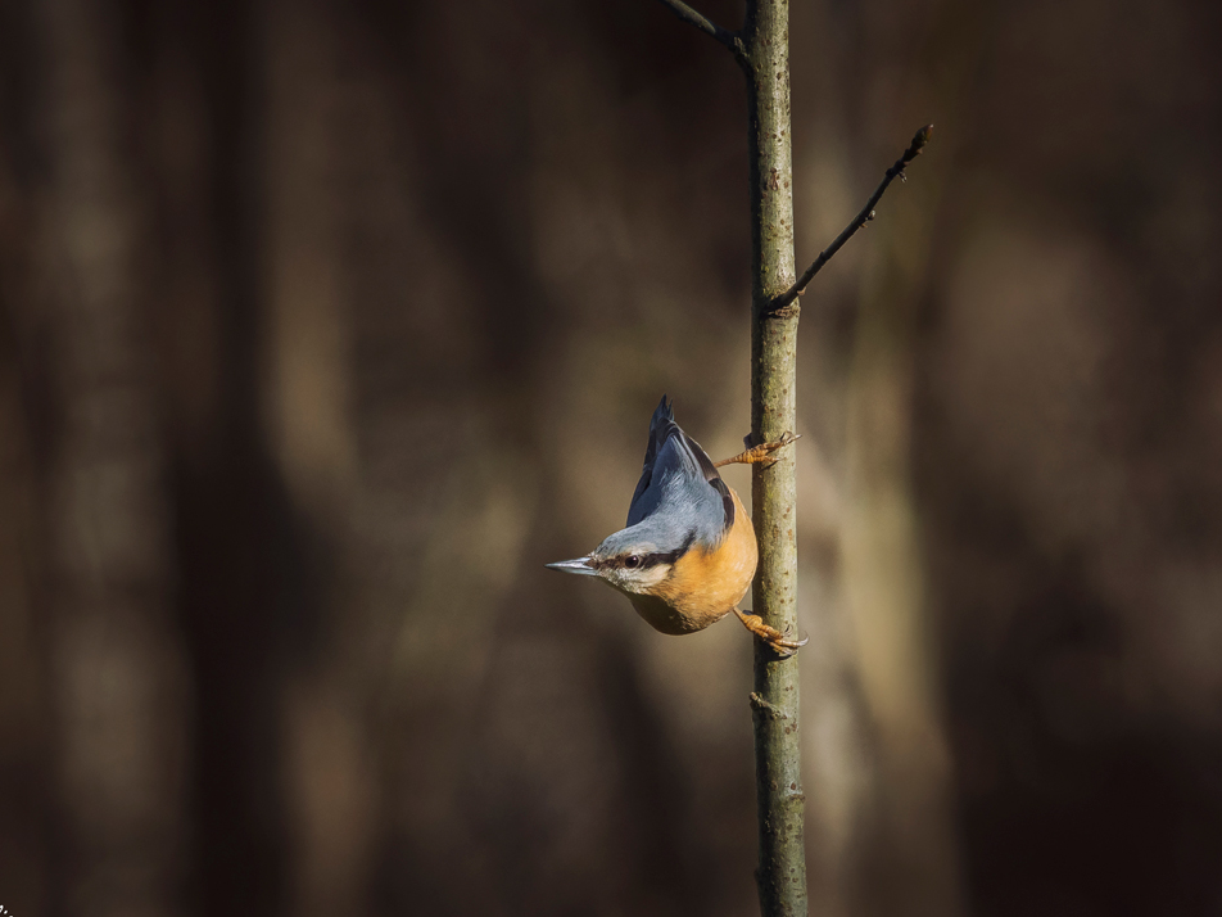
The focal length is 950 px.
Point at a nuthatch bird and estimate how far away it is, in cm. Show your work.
Location: (684, 537)
Opposite edges: (666, 397), (693, 629)
Span in the image = sqrt((693 - 666)^2 + (629 - 397)^2) = 234 px
Real span ≈ 8.1 cm
Depth = focal length * real span / span in the image = 950 * 8.1 / 234 = 32.9 cm
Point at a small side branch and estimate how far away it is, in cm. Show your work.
Location: (854, 226)
Opposite edges: (766, 317), (932, 126)
Span in the image = sqrt((932 - 766)^2 + (317 - 126)^2) = 253 px
Real span ≈ 6.7 cm
Depth = focal length * real span / span in the image = 950 * 6.7 / 253 = 25.2 cm
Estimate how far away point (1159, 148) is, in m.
0.490
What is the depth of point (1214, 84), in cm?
48.4
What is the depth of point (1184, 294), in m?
0.495
